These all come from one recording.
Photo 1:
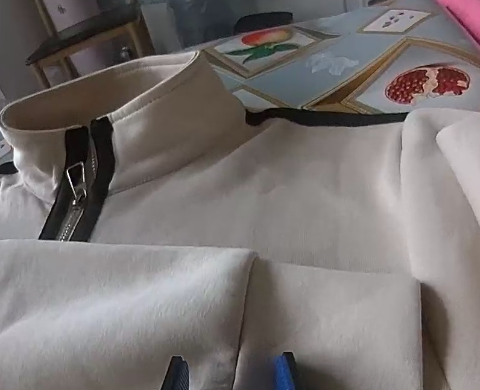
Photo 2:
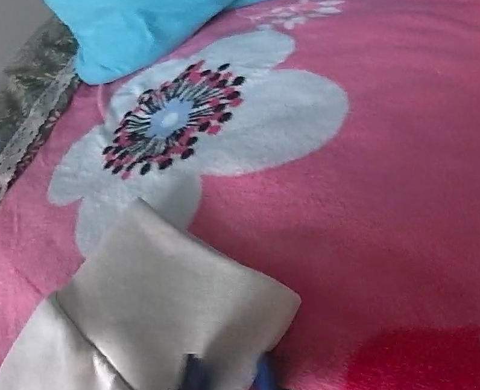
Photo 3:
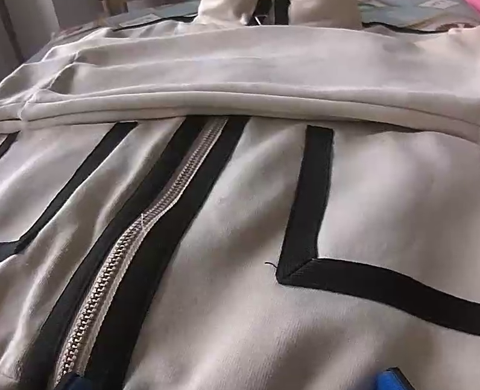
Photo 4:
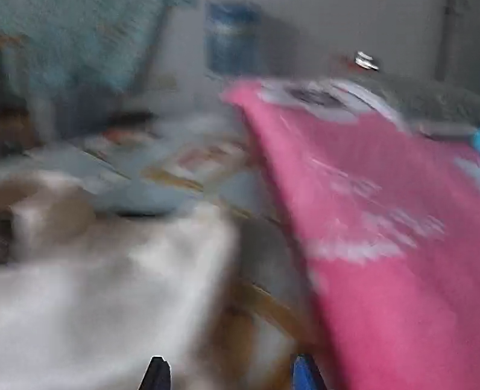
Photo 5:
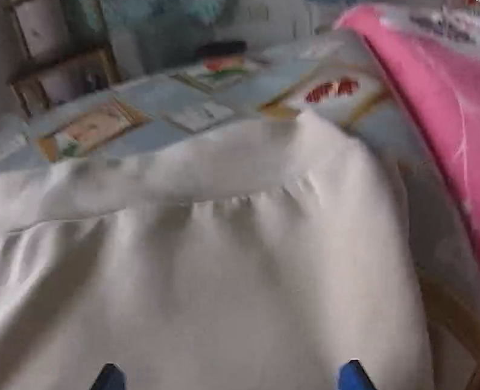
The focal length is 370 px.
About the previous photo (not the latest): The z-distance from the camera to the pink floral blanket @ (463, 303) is 25 cm.
